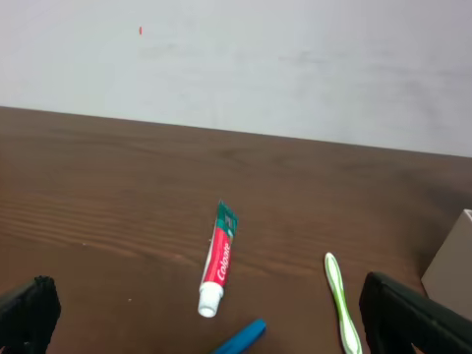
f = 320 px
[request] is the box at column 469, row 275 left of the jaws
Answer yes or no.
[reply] no
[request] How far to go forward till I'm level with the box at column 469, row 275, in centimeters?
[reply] 12.1 centimeters in the pointing direction.
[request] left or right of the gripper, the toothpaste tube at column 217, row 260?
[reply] Right for the toothpaste tube at column 217, row 260.
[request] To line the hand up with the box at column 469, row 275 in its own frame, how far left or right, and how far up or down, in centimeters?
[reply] Move 21.3 centimeters right and 10.8 centimeters down.
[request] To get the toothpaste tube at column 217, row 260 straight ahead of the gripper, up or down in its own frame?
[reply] You'd move down.
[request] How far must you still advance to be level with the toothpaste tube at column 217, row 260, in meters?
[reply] 0.170 meters ahead.
